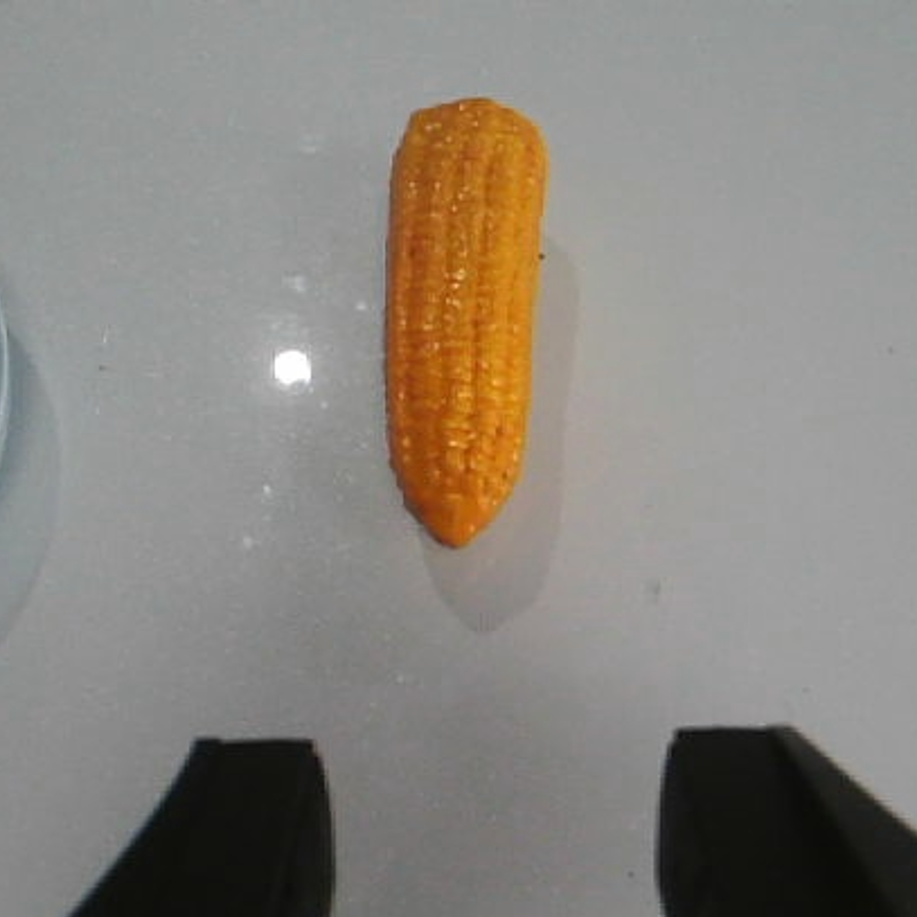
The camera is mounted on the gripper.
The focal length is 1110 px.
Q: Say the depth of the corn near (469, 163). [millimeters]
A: The corn near (469, 163) sits about 316 millimeters away.
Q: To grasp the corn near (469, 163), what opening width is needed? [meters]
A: Approximately 0.040 meters.
